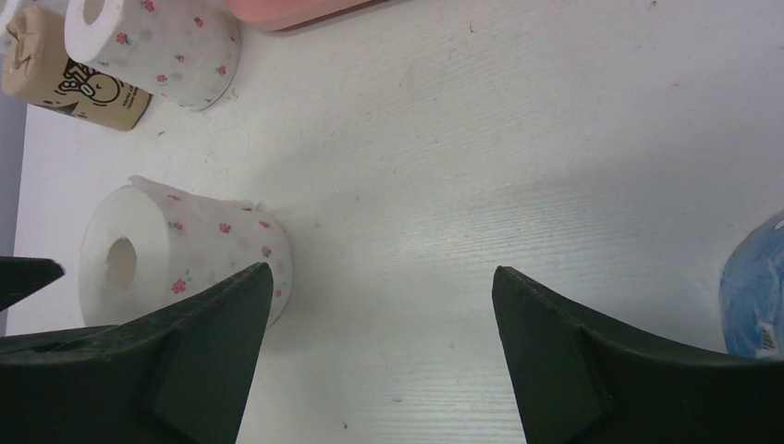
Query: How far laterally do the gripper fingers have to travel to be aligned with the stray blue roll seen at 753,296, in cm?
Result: 13.1 to the right
